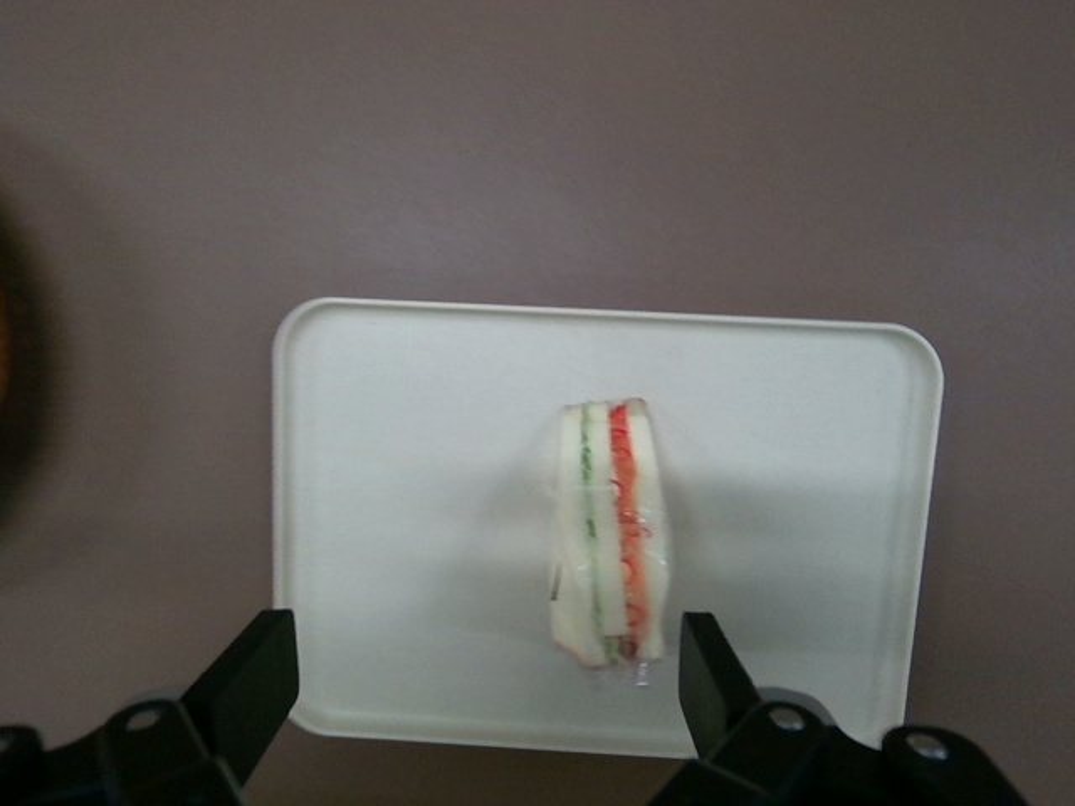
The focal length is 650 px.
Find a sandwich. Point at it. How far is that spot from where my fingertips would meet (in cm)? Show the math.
Where the fingertips would meet: at (493, 620), depth ≈ 16.3 cm
Sandwich: at (612, 529), depth ≈ 32.0 cm
Ahead = object depth − fingertip depth = 32.0 − 16.3 = 15.7 cm
Right of the fingertips ≈ 4.7 cm
Down from the fingertips ≈ 0.6 cm
Straight-line distance = √(ahead² + right² + down²) = √(15.7² + 4.7² + 0.6²) = 16.4 cm
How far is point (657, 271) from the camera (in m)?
0.370
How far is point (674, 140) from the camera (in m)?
0.363
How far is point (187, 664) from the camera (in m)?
0.407
